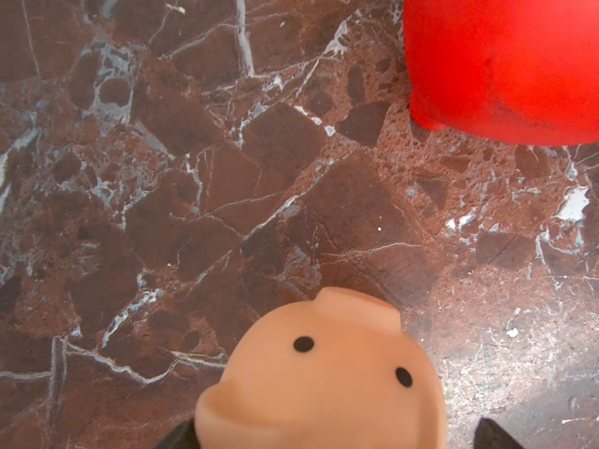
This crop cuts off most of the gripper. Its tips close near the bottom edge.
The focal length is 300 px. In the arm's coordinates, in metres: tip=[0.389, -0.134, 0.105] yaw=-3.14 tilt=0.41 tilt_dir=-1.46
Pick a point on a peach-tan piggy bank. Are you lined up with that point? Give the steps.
Peach-tan piggy bank: at (320, 418)
Spot straight below the gripper: (342, 342)
Error right in the picture ≈ -0.004 m
Error up in the picture ≈ 0.008 m (measured parallel to the ground, though from here the point appears below the landing spot)
Picture right, in the arm's axes = (cos(yaw), sin(yaw)) = (cos(-3.14), sin(-3.14)) = (-1.000, -0.002)
Picture up, in the arm's axes = (-sin(yaw), cos(yaw)) = (0.002, -1.000)
Move = error right × picture right + error up × picture up = -0.004 × (-1.000, -0.002) + 0.008 × (0.002, -1.000) = (0.004, -0.008) m
New position = tip + move = (0.389, -0.134) + (0.004, -0.008) = (0.393, -0.142) m
Length of the move = √(0.004² + (-0.008)²) = 0.009 m
Lined up (within 0.02 m)? 0.009 < 0.02, so yes
